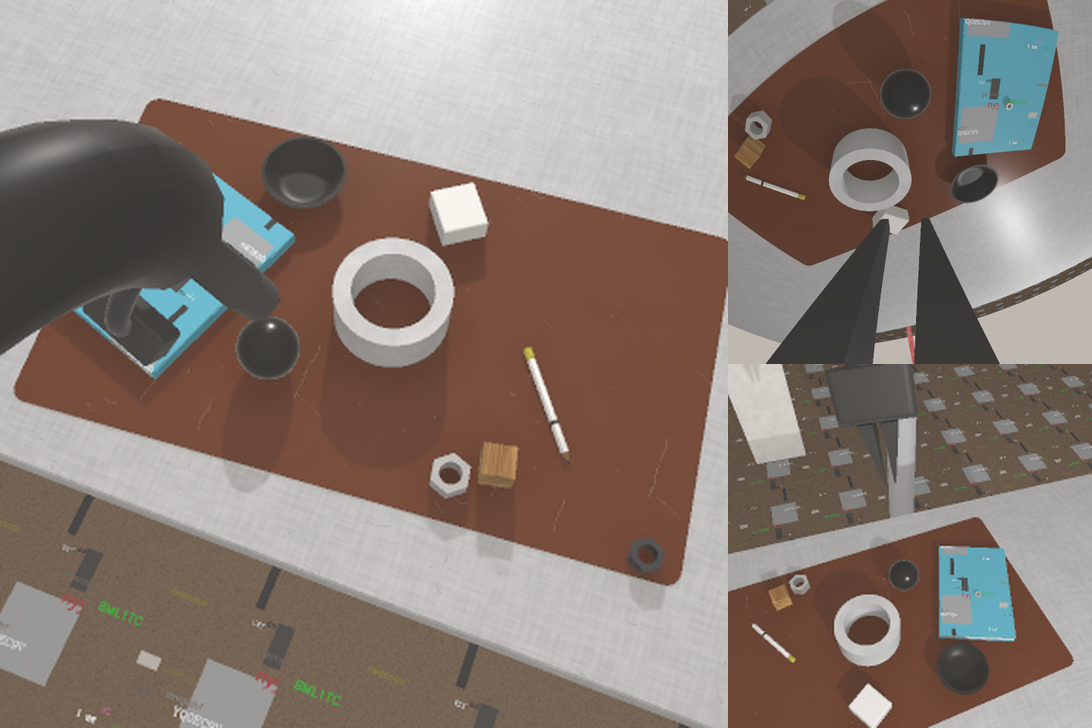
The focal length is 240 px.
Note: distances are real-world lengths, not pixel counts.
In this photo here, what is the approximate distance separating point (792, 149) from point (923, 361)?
1.113 ft

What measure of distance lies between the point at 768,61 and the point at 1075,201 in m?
0.670

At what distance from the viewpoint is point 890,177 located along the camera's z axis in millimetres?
366

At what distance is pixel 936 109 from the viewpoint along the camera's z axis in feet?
1.014

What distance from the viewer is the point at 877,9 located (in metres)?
0.215

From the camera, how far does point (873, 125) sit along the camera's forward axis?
0.313 m

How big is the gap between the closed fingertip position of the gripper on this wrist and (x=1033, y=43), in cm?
28.3

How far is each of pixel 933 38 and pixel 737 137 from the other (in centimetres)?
29.4

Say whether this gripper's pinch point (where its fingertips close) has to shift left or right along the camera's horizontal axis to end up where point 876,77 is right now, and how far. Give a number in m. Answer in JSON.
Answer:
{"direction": "left", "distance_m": 0.040}

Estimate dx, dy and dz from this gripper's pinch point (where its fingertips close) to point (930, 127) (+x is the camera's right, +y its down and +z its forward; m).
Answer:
(0.030, -0.089, 0.237)

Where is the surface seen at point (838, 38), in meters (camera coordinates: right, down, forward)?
(-0.082, -0.157, 0.232)

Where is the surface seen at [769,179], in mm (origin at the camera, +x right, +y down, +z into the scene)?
(-225, -3, 346)

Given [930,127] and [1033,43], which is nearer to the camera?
[1033,43]

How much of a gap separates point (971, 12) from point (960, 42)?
0.132ft

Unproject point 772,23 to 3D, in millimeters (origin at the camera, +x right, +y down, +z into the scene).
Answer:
(-158, -174, 204)

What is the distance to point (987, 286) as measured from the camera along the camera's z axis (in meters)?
0.771

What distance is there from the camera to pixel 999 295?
88.8cm

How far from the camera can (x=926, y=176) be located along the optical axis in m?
0.386

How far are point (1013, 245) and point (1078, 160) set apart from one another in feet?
0.948

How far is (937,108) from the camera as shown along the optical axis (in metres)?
0.308

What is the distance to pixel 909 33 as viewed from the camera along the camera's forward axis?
0.783 feet

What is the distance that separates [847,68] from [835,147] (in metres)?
0.110
